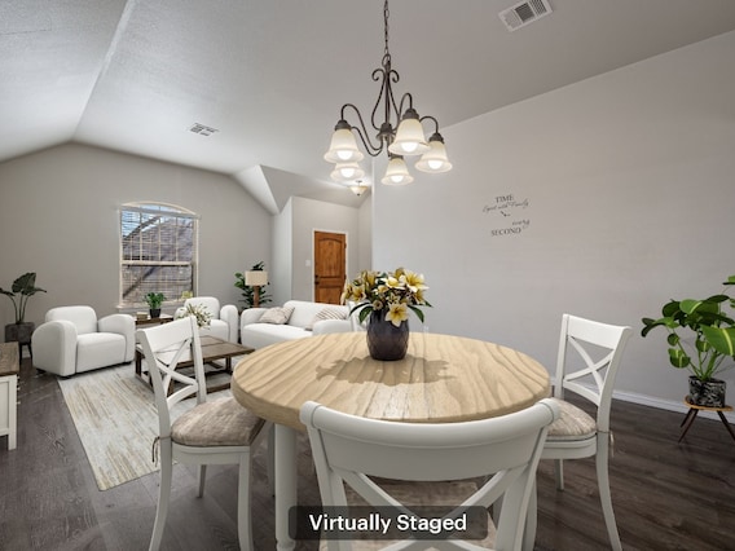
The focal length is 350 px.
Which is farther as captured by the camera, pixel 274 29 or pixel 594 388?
pixel 594 388

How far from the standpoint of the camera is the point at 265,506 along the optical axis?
1685mm

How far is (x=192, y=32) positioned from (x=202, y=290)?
4358 mm

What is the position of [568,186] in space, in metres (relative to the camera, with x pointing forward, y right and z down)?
(3.31, 1.89, -0.83)

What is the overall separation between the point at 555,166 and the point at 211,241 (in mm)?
5395

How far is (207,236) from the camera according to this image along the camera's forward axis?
6.20m

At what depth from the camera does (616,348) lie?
139 centimetres

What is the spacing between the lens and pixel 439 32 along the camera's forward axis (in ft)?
8.51

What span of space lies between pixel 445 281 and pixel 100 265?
16.1ft

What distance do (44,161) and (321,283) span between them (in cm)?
454

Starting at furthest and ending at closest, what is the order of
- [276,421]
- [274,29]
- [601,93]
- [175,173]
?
[175,173] > [601,93] > [274,29] > [276,421]

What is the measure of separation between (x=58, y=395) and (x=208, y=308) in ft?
7.69

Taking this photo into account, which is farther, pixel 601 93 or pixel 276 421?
pixel 601 93

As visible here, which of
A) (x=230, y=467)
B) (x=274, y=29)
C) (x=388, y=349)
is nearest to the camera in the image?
(x=388, y=349)

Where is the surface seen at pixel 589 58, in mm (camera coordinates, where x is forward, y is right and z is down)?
(2912, 1829, -1787)

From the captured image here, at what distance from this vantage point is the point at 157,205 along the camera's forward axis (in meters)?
5.67

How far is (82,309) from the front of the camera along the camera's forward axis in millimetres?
4250

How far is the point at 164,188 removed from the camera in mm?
5715

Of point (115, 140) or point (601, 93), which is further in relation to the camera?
point (115, 140)

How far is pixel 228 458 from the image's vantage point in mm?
1349

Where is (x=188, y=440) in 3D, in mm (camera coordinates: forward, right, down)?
(1351, -685, 631)

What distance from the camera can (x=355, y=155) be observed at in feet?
5.93

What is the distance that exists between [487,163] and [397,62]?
149 cm
